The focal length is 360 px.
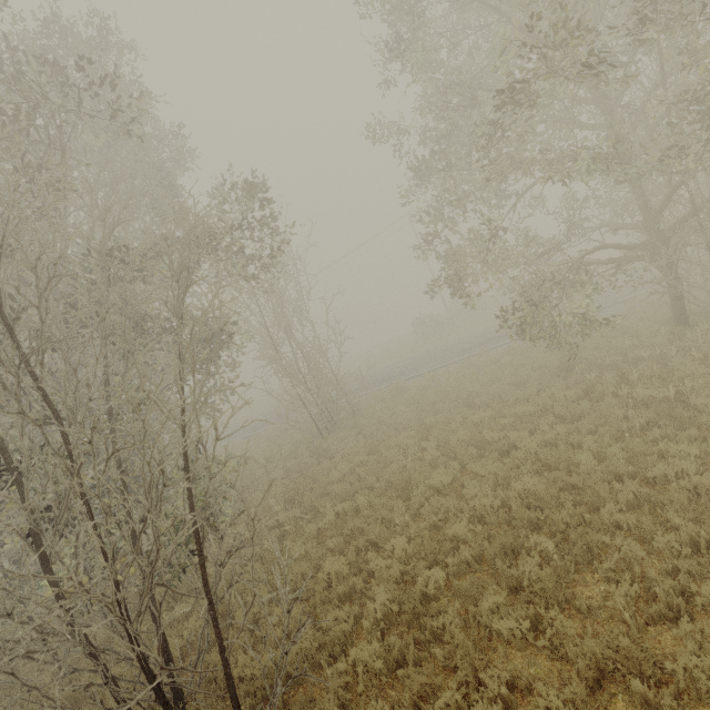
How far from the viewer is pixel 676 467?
6.14 meters

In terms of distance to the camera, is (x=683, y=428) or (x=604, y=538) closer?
(x=604, y=538)

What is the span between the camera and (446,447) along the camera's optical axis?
33.8 feet

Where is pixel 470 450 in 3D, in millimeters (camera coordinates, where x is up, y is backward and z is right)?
(-2661, -9844, 3215)

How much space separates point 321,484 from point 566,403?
7907 mm

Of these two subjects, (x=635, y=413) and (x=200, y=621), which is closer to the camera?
(x=200, y=621)

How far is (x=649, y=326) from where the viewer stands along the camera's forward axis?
13250mm

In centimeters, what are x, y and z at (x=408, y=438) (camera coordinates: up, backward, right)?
(-286, -1214, 184)

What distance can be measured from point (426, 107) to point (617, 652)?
14.8m

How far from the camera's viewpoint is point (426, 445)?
1138cm

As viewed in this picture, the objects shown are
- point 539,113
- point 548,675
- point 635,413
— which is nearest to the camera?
point 548,675

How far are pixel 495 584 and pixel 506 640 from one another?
2.92ft

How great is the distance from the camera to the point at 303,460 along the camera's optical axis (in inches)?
598

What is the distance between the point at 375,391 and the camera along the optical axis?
21.1 metres

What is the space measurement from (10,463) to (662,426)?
470 inches

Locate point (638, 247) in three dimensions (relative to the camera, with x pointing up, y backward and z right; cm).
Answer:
(351, -1164, 929)

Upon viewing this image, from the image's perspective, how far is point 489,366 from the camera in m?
16.0

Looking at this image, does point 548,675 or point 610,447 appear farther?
point 610,447

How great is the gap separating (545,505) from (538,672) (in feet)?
8.12

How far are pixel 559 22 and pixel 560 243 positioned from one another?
38.2ft

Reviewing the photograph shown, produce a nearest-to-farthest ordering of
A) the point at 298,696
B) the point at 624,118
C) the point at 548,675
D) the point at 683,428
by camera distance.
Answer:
the point at 548,675
the point at 298,696
the point at 683,428
the point at 624,118

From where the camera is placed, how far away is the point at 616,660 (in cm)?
409

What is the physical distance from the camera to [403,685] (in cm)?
507
